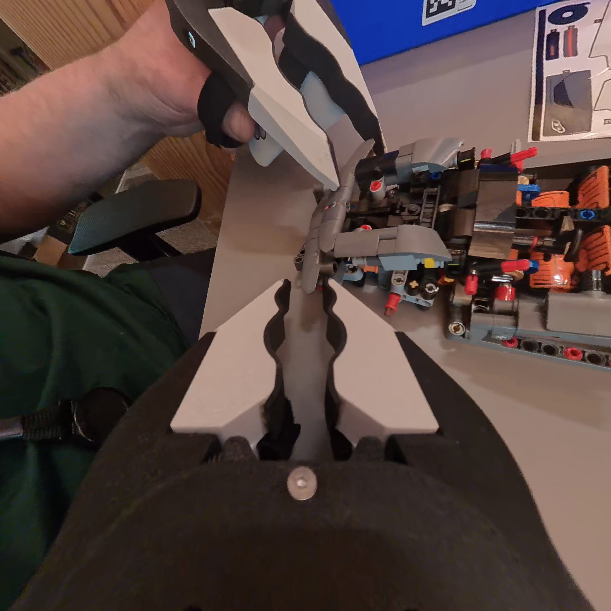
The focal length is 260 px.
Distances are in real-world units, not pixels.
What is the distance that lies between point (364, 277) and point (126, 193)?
422 mm

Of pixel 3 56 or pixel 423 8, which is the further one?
pixel 3 56

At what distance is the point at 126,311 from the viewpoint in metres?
0.227

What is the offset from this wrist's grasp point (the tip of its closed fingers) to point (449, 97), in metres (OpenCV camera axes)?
(0.116, -0.153, 0.055)

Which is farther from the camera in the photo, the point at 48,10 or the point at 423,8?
the point at 48,10

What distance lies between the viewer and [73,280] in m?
0.226

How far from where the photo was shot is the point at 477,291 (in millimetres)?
130

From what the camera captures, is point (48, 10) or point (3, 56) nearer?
point (48, 10)

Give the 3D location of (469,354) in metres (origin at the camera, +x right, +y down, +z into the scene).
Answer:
(0.089, 0.027, 0.139)

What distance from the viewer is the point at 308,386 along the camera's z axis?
0.158m

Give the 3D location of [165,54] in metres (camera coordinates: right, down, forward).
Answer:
(-0.090, -0.162, 0.165)

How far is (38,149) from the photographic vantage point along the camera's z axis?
21.7cm

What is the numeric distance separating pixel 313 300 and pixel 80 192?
0.877 feet

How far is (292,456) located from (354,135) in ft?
0.828

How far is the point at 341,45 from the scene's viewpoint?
0.520 feet

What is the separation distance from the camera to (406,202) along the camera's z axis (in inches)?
5.89

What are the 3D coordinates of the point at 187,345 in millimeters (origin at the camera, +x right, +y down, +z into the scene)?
(-114, 38, 247)

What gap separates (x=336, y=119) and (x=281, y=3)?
67mm

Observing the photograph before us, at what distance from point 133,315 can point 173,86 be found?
17.9 centimetres

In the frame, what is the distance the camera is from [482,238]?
11.7 cm

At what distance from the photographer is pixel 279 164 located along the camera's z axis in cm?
23.9

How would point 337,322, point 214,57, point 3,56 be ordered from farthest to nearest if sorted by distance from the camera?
point 3,56, point 214,57, point 337,322

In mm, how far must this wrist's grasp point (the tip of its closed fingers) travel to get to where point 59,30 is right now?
490

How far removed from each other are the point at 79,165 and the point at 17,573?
0.942 feet

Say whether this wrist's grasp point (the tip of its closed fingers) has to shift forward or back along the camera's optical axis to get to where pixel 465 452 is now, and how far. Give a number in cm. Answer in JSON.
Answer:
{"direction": "back", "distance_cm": 9.4}

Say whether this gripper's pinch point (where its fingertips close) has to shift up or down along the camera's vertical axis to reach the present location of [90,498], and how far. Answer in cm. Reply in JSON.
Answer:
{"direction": "down", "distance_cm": 5.3}

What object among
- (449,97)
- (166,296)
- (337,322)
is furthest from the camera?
(166,296)
